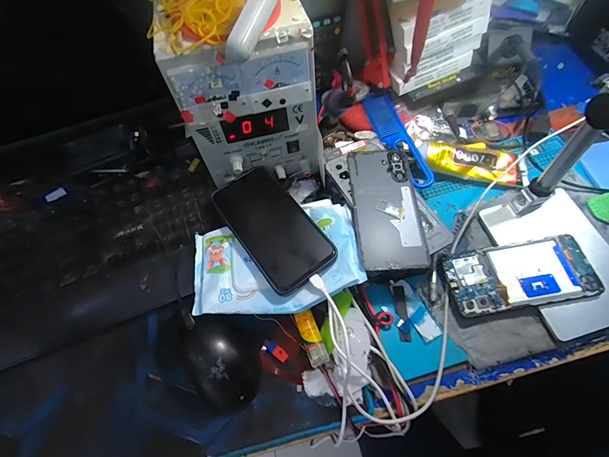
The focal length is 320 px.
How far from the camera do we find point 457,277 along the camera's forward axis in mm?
358

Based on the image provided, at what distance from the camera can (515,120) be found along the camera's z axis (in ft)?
1.597

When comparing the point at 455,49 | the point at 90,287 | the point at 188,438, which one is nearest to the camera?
the point at 188,438

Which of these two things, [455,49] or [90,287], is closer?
[90,287]

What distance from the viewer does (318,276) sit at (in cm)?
33.3

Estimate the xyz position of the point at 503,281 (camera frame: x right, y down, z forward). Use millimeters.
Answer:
(221, 59, 353)

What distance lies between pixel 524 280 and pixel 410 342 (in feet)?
0.479

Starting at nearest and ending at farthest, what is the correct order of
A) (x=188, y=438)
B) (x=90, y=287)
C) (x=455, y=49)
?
(x=188, y=438)
(x=90, y=287)
(x=455, y=49)

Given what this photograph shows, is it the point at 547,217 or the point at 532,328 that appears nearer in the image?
the point at 532,328

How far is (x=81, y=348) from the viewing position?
0.366 metres

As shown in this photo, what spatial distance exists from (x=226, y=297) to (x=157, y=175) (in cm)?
20.2

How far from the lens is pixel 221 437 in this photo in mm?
323

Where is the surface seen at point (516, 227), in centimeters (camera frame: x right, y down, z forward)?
(31.6, -0.2, 47.1)

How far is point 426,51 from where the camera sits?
40.6 cm

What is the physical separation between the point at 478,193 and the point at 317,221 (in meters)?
0.229

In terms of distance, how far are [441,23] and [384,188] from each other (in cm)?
21.2

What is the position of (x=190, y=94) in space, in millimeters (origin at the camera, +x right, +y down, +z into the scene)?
(-105, -124, 297)

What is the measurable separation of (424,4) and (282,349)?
382 mm

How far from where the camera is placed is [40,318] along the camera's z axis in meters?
0.368

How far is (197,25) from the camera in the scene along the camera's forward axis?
0.920 ft

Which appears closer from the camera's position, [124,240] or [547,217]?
[124,240]

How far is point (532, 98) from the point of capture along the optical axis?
1.528 ft

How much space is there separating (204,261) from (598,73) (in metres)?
0.685
